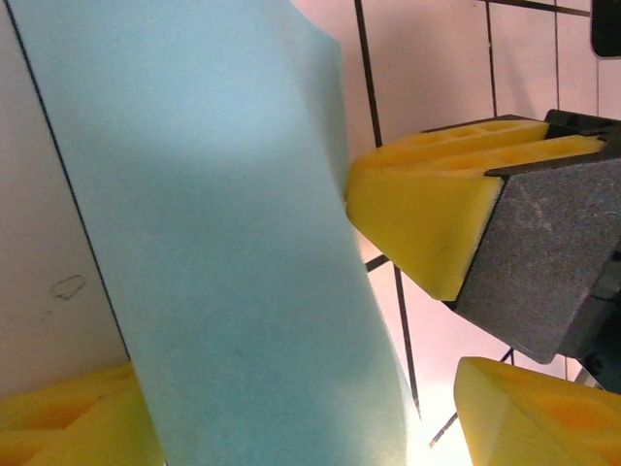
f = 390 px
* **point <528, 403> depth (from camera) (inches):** 2.7
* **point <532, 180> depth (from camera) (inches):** 3.3
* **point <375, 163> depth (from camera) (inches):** 4.6
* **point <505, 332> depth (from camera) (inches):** 4.0
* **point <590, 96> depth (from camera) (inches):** 12.4
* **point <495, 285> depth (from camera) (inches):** 3.7
